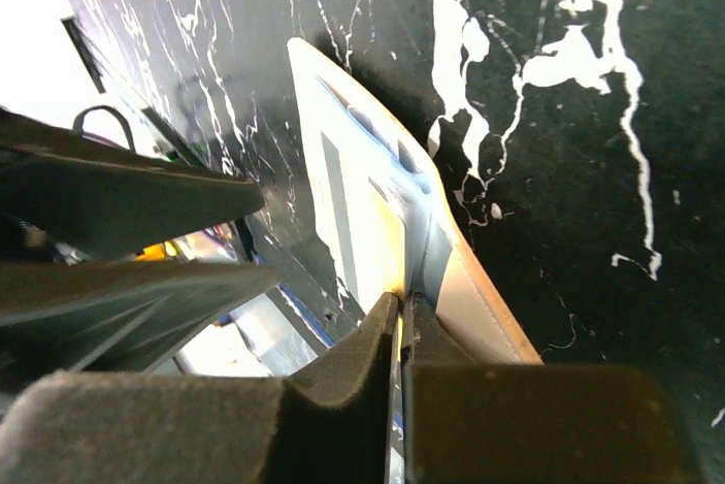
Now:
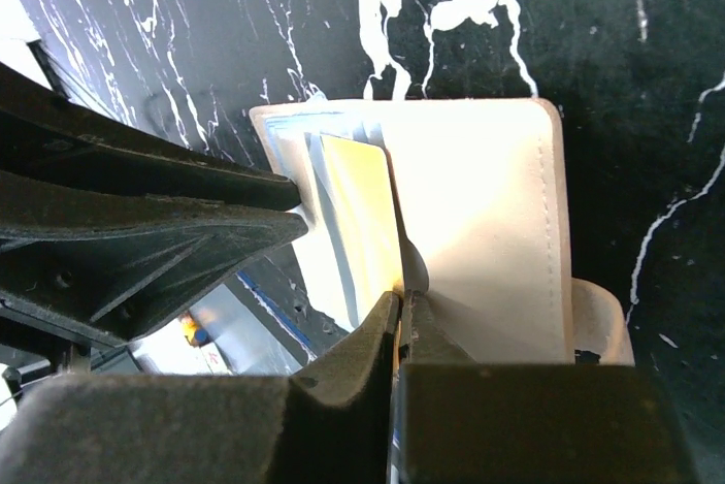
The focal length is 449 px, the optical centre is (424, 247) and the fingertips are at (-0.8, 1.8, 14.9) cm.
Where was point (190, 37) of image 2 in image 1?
[233, 41]
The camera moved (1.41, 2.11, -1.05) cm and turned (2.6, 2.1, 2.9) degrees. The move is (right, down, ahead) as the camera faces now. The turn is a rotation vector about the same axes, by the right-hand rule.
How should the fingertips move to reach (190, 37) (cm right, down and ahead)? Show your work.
Match in image 1: (233, 41)
Lens distortion: small
With the camera's turn undone = (233, 41) rotated by (-2.6, -2.1, -2.9) degrees = (207, 72)
Disparity in y = 72 − 37 = 35 px
Pixels from centre = 72 − 247 = -175 px
Depth = (focal length × move down − pixels from centre × move ahead) / disparity = (449 × 2.11 − (-175) × (-1.05)) / 35 = (947.39 − 183.75) / 35 = 763.64 / 35 = 21.8 cm
Right of the camera ≈ -11.5 cm
Down from the camera ≈ -10.3 cm
Offset = (right, down, depth) − fingertips = (-11.5, -10.3, 21.8) − (-0.8, 1.8, 14.9) = (-10.7, -12.1, 6.9) cm
Between the fingers? no
